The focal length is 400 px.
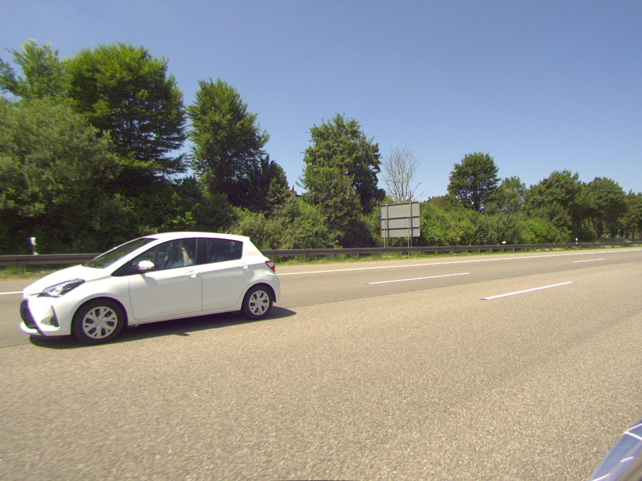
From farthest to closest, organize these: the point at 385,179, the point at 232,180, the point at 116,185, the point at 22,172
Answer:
the point at 385,179, the point at 232,180, the point at 116,185, the point at 22,172

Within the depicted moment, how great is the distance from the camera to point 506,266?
1908 centimetres

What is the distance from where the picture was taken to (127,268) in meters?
6.06

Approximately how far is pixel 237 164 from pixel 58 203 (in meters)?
14.2

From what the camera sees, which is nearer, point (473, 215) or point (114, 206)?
point (114, 206)

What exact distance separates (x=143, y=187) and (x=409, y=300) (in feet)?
58.9

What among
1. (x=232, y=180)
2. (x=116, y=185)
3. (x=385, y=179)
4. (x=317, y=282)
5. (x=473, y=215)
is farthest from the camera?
(x=473, y=215)

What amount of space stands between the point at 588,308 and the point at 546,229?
5083 cm

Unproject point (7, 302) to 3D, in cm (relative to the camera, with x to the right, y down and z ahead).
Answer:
(-662, 127, 835)

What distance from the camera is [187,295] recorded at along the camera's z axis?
20.1 feet

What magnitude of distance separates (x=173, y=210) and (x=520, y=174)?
49.0 metres

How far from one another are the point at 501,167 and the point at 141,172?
136 feet

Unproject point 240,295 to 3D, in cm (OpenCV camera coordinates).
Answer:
(-137, 90, 674)

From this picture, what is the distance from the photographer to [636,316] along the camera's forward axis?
7.50m

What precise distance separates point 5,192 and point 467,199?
1770 inches

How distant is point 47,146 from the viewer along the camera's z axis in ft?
58.4

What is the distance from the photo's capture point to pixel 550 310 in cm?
807

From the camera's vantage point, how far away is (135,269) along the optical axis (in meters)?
5.87

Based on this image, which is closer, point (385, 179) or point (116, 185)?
point (116, 185)

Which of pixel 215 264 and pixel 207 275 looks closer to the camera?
pixel 207 275

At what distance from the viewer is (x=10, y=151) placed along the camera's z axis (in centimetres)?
1864

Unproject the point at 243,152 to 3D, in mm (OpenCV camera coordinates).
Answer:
(-5688, -6201, 29093)

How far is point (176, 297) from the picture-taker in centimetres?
601
